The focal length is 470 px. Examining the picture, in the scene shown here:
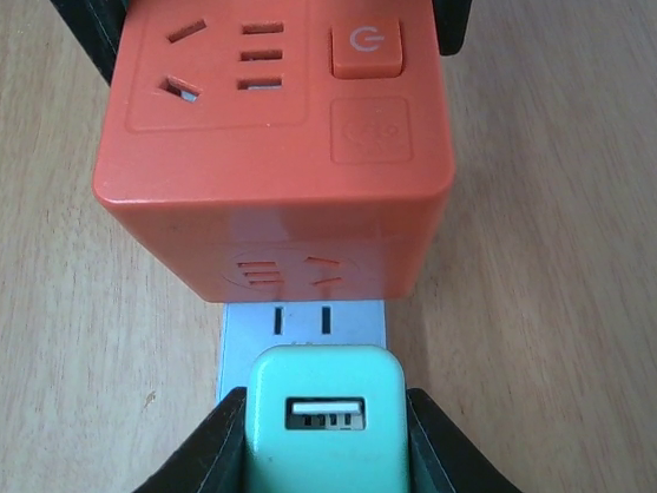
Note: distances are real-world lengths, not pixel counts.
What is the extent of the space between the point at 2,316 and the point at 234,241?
0.12 metres

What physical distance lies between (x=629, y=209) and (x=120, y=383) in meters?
0.18

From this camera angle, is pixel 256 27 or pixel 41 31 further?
pixel 41 31

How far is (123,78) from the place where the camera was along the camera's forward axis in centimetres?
8.2

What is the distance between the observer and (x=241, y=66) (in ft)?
0.27

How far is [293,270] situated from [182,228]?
27 mm

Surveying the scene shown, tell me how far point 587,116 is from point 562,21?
49 mm

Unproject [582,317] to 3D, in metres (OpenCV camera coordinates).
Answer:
(0.080, 0.023, 0.147)

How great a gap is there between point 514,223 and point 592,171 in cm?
3.6

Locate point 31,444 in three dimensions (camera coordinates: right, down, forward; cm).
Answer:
(-9.3, 6.2, 14.2)

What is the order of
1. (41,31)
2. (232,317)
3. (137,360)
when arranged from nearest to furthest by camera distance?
(232,317) < (137,360) < (41,31)

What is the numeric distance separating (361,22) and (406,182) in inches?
1.30

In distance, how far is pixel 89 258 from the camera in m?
0.17

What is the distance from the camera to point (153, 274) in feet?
0.53

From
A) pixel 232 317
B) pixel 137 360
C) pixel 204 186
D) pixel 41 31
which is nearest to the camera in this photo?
pixel 204 186

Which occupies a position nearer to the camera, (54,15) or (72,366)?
(72,366)

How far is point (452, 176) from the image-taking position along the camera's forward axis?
0.234 feet

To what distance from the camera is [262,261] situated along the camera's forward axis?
9.3cm

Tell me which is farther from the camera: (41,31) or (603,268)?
(41,31)

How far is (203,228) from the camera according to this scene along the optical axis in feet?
0.26

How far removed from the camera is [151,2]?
0.290 ft

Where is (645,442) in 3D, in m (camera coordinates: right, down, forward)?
(0.091, 0.056, 0.132)

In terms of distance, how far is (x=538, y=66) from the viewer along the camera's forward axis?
18.6 centimetres
